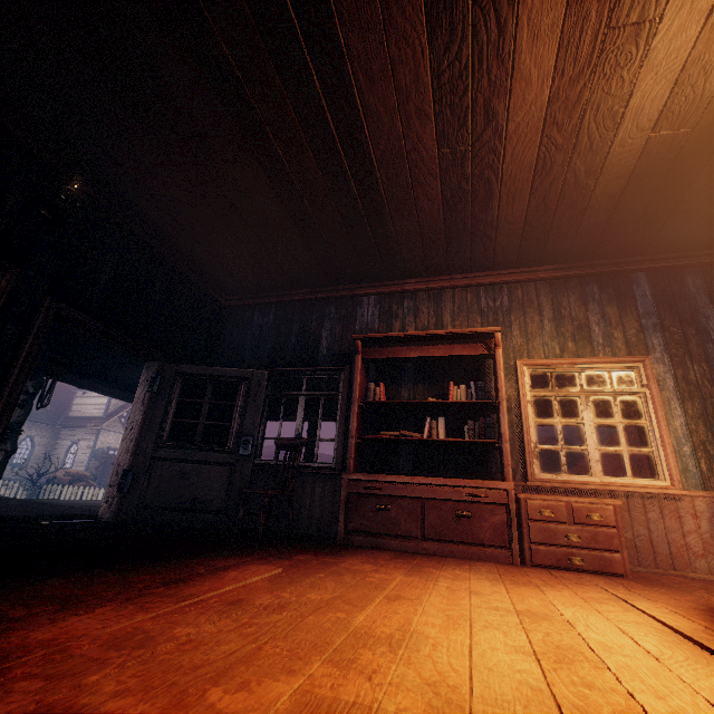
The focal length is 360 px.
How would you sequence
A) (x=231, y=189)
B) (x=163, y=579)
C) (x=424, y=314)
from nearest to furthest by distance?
(x=163, y=579), (x=231, y=189), (x=424, y=314)

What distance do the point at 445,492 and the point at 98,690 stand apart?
3.66 m

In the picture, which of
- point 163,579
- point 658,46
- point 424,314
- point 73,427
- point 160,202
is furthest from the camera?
point 73,427

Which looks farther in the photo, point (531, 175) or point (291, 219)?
point (291, 219)

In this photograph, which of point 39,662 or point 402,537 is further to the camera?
point 402,537

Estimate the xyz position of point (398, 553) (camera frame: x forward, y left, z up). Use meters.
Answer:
(3.75, -0.44, -2.07)

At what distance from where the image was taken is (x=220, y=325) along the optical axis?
22.4 feet

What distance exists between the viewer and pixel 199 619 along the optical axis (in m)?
1.46

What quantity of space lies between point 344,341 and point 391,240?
1789 millimetres

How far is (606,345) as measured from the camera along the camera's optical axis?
479 cm

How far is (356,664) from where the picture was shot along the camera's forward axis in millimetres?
1181

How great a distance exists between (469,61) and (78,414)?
35.4 meters

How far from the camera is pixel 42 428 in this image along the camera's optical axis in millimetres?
27266

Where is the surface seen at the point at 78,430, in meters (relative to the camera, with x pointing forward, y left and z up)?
(27.98, 21.82, -5.73)

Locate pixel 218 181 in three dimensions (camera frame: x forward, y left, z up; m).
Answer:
(4.33, 1.69, 2.13)

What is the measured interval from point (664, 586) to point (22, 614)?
14.5 ft

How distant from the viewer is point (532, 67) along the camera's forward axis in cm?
298

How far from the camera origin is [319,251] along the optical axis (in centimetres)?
544

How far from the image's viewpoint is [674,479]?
3990mm

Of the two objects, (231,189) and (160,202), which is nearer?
(231,189)

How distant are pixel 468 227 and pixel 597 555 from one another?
396 centimetres

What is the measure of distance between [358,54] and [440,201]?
1818 mm

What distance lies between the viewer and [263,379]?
5.31m
